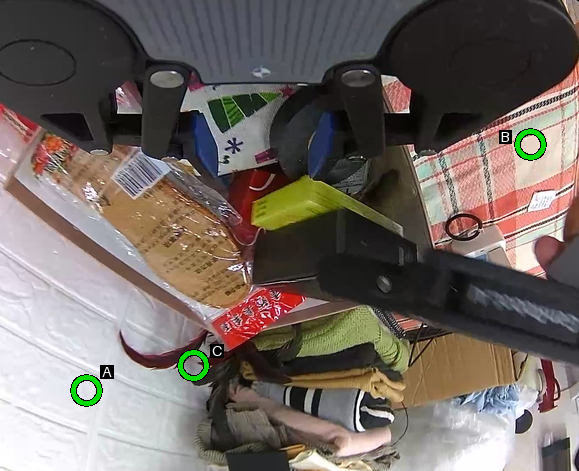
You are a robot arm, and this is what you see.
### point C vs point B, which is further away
point C

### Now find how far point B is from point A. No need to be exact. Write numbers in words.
five hundred eighty-nine millimetres

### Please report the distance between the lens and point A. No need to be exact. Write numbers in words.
two hundred ninety-five millimetres

